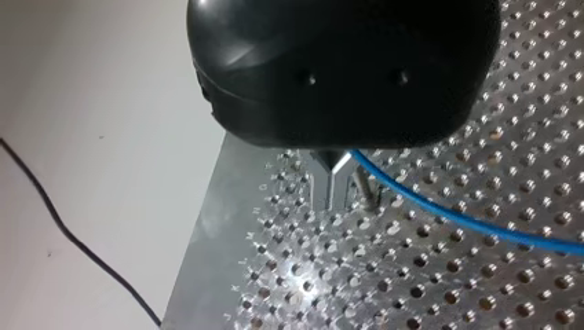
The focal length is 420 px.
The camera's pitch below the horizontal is 56°.
